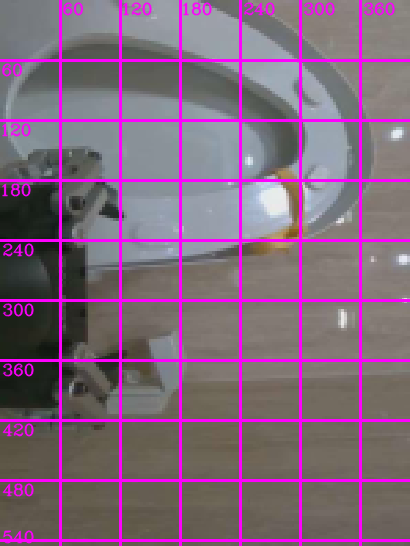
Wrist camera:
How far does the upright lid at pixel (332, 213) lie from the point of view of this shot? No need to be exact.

17 in

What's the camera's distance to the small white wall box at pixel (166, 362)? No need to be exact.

21 in

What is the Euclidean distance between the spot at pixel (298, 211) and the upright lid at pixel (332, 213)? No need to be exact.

3 in

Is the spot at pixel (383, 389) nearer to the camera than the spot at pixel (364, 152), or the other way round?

The spot at pixel (364, 152)

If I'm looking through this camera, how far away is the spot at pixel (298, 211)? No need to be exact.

15 in

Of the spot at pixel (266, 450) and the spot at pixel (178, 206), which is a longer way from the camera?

The spot at pixel (266, 450)

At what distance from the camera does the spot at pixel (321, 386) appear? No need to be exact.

27 in

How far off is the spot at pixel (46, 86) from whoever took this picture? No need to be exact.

15 in

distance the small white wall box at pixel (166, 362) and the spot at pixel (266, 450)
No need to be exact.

8 in

